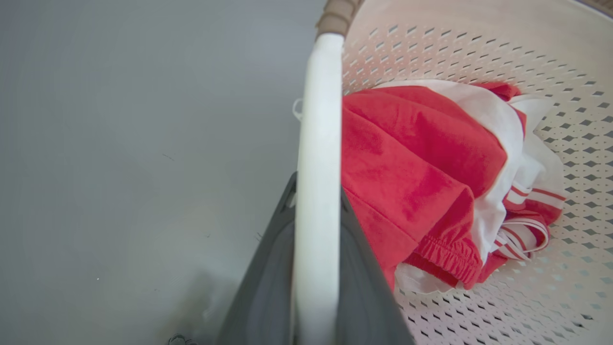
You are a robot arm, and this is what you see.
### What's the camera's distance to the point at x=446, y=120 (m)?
0.14

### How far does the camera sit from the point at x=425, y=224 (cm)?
12

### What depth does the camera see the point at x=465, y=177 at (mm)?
143

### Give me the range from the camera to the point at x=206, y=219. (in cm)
24

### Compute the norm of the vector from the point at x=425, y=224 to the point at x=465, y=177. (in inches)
2

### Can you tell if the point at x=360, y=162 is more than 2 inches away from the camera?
yes

